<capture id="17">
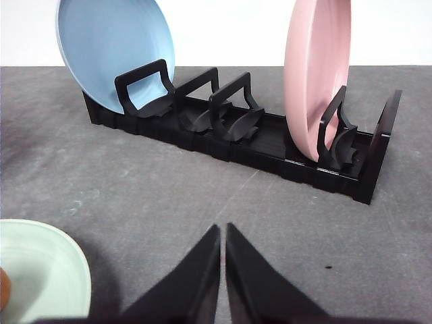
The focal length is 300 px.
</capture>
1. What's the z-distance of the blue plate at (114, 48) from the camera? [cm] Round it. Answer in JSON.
{"answer_cm": 45}
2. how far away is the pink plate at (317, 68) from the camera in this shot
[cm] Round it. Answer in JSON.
{"answer_cm": 36}
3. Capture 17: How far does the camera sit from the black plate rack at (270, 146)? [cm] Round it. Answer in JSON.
{"answer_cm": 40}
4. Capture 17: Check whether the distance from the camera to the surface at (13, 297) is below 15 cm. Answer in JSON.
{"answer": false}
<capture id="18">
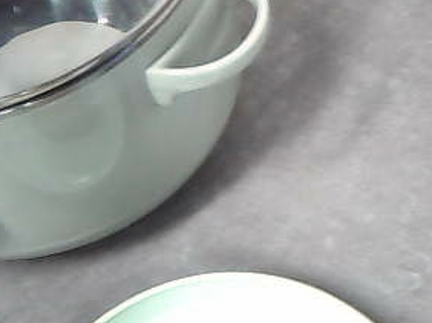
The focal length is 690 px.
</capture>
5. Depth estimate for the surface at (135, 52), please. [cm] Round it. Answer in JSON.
{"answer_cm": 29}
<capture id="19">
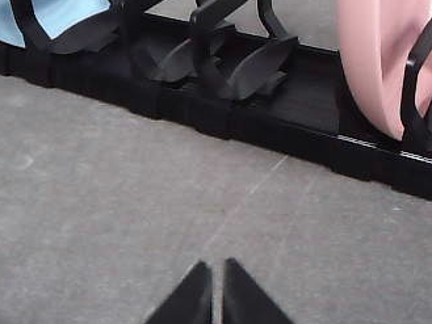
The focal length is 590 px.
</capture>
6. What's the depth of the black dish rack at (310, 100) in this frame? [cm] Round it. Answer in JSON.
{"answer_cm": 41}
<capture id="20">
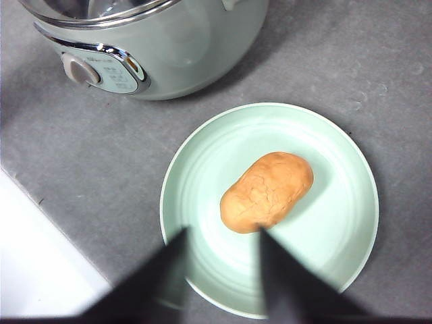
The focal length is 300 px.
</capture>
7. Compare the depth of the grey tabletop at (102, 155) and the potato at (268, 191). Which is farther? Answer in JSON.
{"answer": "grey tabletop"}
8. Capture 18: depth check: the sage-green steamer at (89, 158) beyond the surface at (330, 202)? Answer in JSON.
{"answer": false}
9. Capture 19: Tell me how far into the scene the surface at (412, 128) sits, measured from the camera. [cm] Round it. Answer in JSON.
{"answer_cm": 32}
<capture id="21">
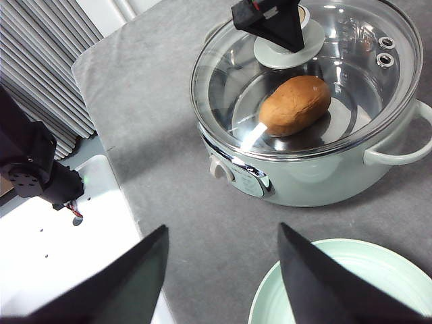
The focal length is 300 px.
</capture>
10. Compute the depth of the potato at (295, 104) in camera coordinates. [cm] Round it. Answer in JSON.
{"answer_cm": 35}
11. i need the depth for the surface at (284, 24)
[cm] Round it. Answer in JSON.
{"answer_cm": 28}
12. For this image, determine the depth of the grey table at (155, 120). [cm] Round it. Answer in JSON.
{"answer_cm": 55}
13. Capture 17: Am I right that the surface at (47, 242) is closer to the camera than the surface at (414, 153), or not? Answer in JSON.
{"answer": true}
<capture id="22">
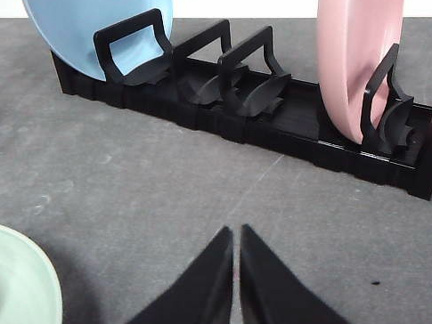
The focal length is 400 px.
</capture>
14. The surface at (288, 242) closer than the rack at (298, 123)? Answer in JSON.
{"answer": true}
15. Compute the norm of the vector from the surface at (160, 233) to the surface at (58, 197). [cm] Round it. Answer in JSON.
{"answer_cm": 10}
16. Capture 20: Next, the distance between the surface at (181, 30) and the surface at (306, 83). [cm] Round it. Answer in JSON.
{"answer_cm": 15}
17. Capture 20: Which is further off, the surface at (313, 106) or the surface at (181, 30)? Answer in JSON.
{"answer": "surface at (313, 106)"}
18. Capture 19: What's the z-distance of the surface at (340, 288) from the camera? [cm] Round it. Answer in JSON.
{"answer_cm": 27}
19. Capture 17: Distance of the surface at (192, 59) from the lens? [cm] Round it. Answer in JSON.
{"answer_cm": 70}
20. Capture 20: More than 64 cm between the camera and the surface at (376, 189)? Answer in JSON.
{"answer": false}
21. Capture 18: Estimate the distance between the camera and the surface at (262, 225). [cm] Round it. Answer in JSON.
{"answer_cm": 39}
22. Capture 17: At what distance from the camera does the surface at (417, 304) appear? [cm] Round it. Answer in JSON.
{"answer_cm": 22}
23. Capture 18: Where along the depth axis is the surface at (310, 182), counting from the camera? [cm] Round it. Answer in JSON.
{"answer_cm": 40}
